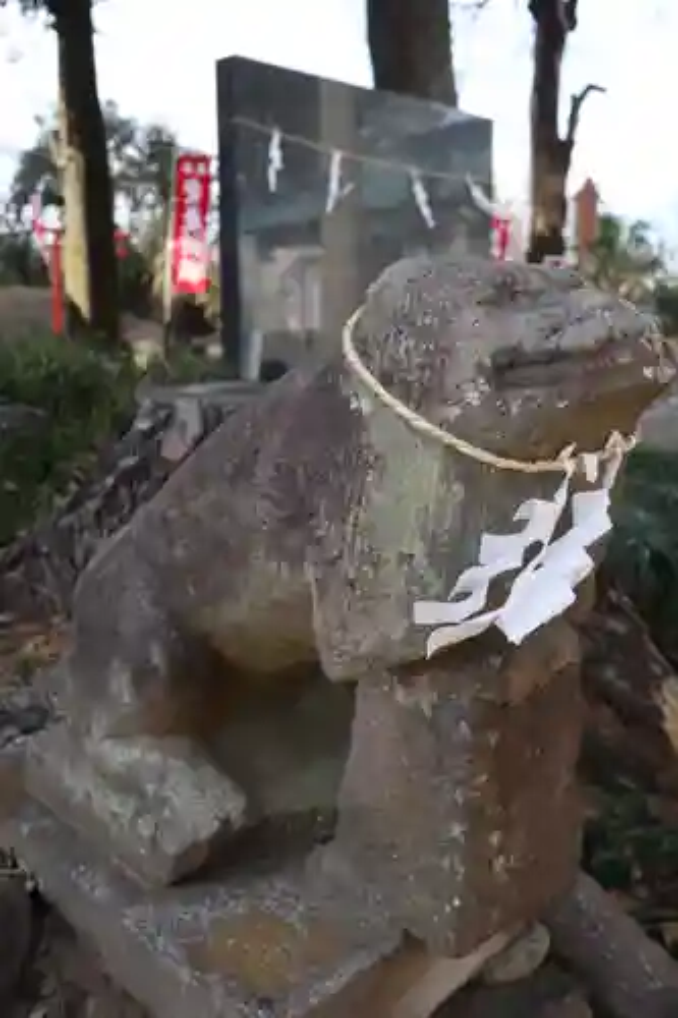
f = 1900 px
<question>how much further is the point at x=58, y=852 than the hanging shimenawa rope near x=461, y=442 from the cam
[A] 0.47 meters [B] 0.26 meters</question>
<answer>[A] 0.47 meters</answer>
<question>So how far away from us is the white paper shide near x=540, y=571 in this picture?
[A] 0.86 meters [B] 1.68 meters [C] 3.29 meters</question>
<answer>[B] 1.68 meters</answer>
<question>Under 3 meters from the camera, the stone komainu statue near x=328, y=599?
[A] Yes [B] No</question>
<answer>[A] Yes</answer>
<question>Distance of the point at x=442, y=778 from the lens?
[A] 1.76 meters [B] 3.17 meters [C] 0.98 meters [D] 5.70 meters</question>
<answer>[A] 1.76 meters</answer>
